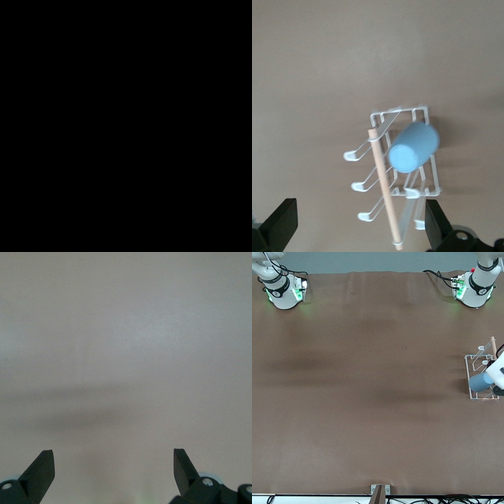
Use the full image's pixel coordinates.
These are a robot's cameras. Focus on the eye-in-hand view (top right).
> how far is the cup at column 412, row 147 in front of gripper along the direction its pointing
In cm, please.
Ignoring sideways offset, the cup at column 412, row 147 is ahead of the fingertips along the gripper's pointing direction by 19.4 cm.
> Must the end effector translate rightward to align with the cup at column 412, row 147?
yes
